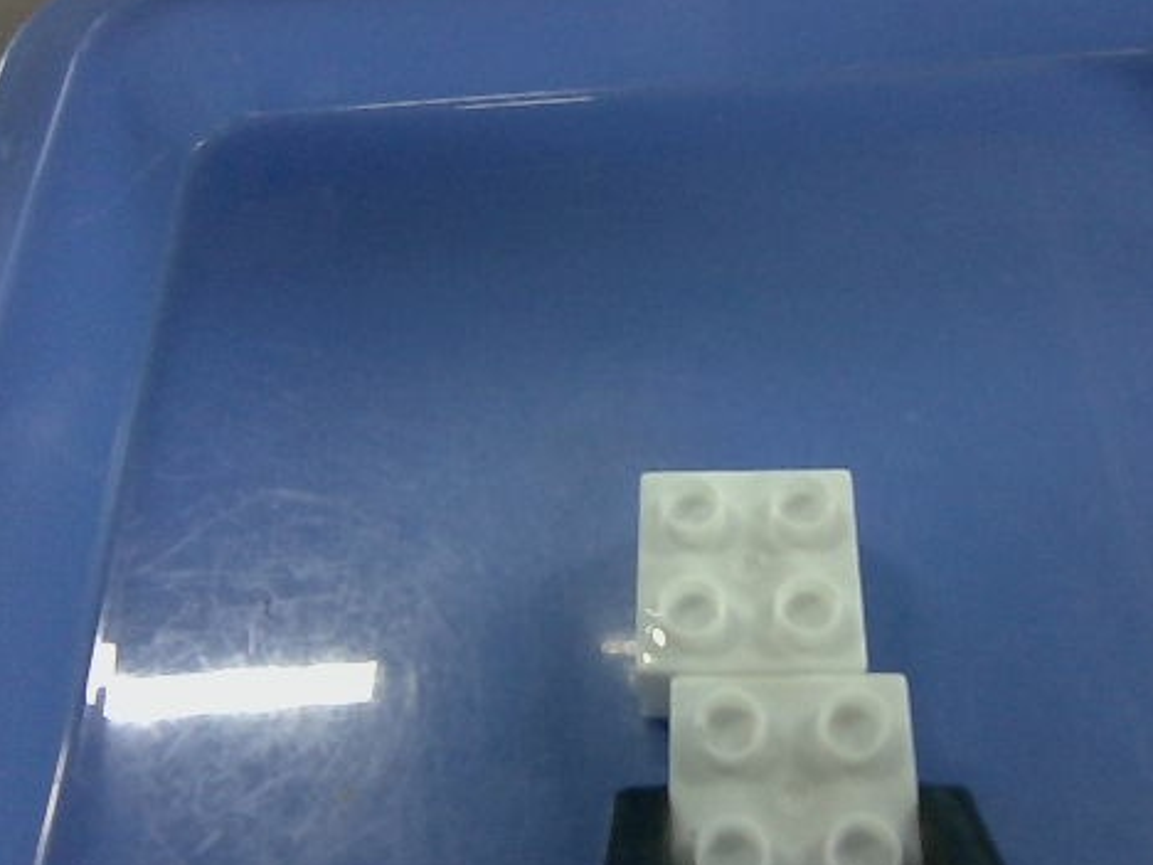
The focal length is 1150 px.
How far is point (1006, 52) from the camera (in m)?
0.250
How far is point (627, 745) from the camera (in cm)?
17.2
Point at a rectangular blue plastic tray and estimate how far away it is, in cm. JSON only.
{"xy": [1050, 205], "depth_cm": 22.7}
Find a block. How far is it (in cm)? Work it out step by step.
Pixel: (792, 767)
Endpoints: (670, 810), (914, 806)
Size in the image = √((914 − 670)² + (810 − 806)²) = 244 px
Physical size ≈ 3.1 cm
Depth = focal length × physical size / size in the image = 1150 × 3.1 / 244 = 14.6 cm
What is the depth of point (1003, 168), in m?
0.233
